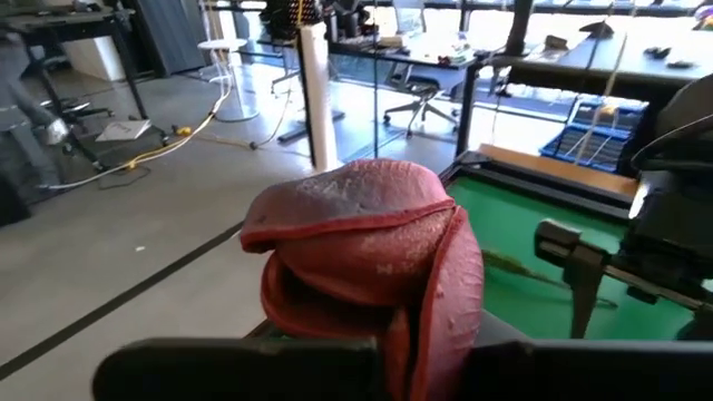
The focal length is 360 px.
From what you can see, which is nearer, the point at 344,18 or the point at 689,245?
the point at 689,245

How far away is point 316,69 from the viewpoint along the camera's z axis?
211.8cm

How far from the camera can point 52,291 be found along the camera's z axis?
171.0cm

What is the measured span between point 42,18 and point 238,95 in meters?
1.92

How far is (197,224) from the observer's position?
2.14 m

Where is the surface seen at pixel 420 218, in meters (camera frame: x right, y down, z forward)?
(0.014, 0.003, 0.084)

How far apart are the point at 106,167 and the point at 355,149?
188.2 centimetres

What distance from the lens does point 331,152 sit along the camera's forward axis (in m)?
2.50

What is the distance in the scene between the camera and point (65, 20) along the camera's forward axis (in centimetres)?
226.1

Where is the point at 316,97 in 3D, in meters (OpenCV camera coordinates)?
(-0.265, -0.658, 2.222)

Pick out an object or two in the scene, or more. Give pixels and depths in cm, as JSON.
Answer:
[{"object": "dark red tulip", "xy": [368, 256], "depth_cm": 7.6}]

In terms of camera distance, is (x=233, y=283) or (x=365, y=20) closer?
(x=233, y=283)

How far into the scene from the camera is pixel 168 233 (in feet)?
6.79

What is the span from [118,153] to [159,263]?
1.50 metres

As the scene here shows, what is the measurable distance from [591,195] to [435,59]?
152.2cm

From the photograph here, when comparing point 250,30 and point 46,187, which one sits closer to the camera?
point 46,187

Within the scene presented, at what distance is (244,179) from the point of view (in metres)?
2.56

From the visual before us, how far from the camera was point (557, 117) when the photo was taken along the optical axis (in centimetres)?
311.2
